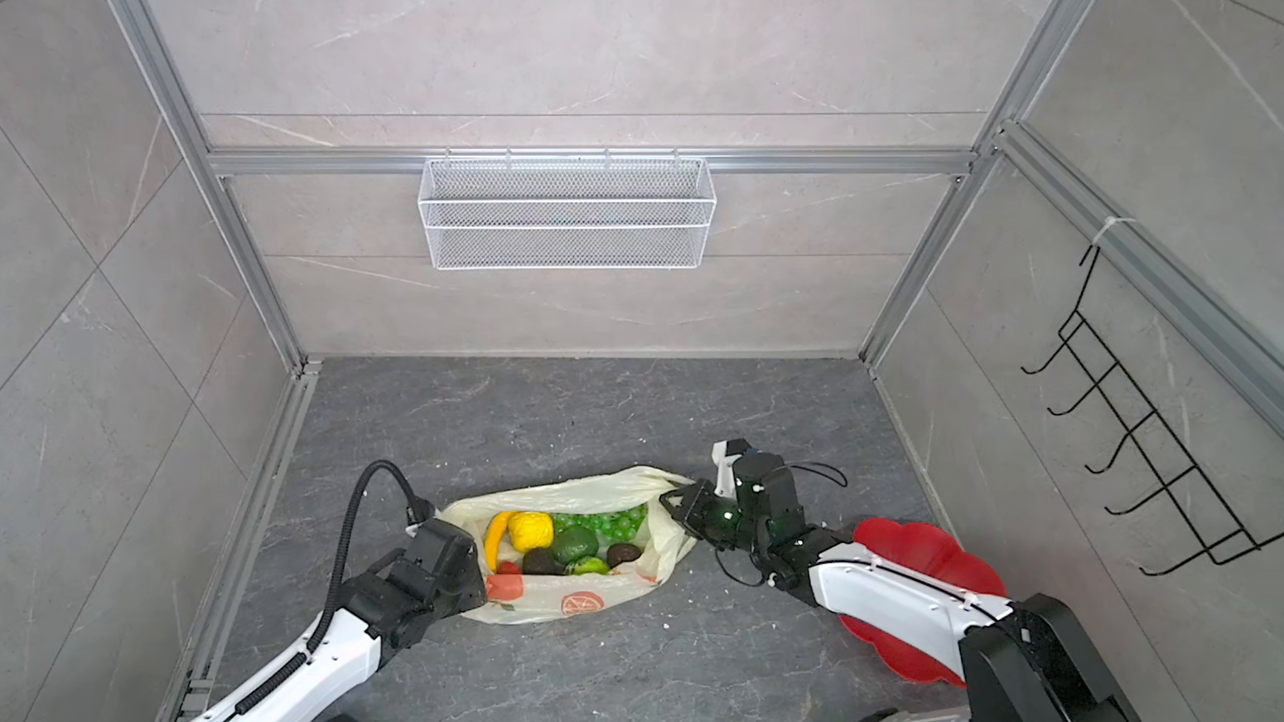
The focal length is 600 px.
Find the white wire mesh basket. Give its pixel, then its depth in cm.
(610, 220), 90.2 cm
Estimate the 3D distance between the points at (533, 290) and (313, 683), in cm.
80.7
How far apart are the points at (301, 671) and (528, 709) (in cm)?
40.4
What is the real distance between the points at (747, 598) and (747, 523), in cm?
23.6
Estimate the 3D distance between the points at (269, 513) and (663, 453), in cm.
68.3
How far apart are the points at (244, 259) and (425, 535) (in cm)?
69.0
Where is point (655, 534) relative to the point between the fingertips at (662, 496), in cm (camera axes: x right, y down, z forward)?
-1.8, 4.5, -4.9
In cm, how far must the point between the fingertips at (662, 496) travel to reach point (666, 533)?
6.9
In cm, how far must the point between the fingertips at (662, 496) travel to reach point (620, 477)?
7.1
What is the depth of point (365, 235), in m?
1.049
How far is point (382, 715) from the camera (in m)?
0.808
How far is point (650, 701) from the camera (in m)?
0.822
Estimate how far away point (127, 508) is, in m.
0.797
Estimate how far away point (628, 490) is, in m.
0.872
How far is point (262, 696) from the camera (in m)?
0.476
